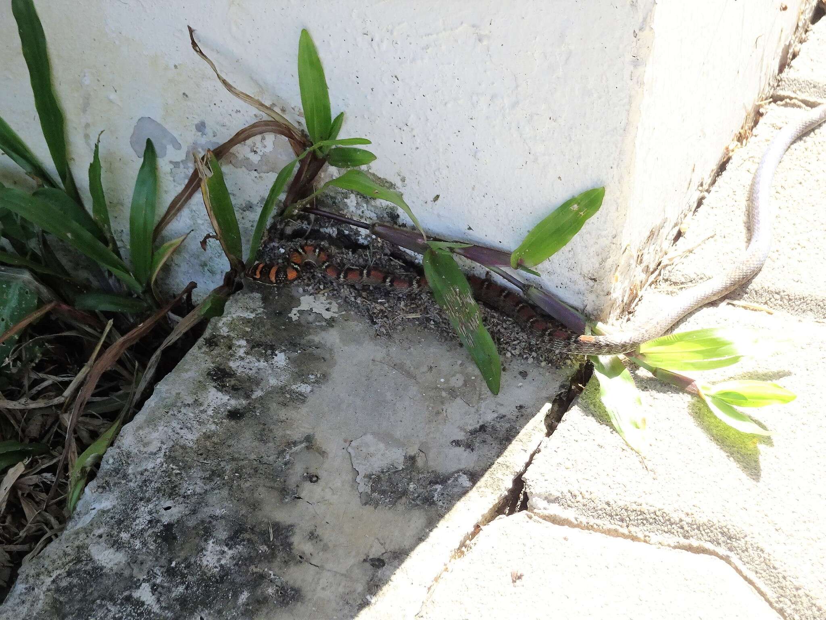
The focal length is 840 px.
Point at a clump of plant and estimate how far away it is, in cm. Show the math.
Pixel: (495, 262)
Endpoints: (192, 44), (762, 431)
Size in the image = √((762 − 192)² + (431 − 44)²) = 689 px
Real size ≈ 37.8 cm
Distance from the camera = focal length × real size ÷ size in the image = 840 × 37.8 ÷ 689 = 46.1 cm
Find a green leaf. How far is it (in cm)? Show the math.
Pixel: (144, 214)
Endpoints: (140, 283), (149, 140)
Size in the image = √((149 − 140)² + (283 − 140)²) = 143 px
Real size ≈ 9.2 cm
Distance from the camera = focal length × real size ÷ size in the image = 840 × 9.2 ÷ 143 = 54.0 cm
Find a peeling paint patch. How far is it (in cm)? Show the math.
Pixel: (153, 135)
Endpoints: (132, 131), (180, 145)
Size in the image = √((180 − 132)² + (145 − 131)²) = 50 px
Real size ≈ 3.1 cm
Distance from the camera = focal length × real size ÷ size in the image = 840 × 3.1 ÷ 50 = 52.1 cm
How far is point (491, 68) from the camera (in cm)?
41.1
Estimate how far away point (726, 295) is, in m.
0.502
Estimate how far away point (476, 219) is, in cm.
47.0
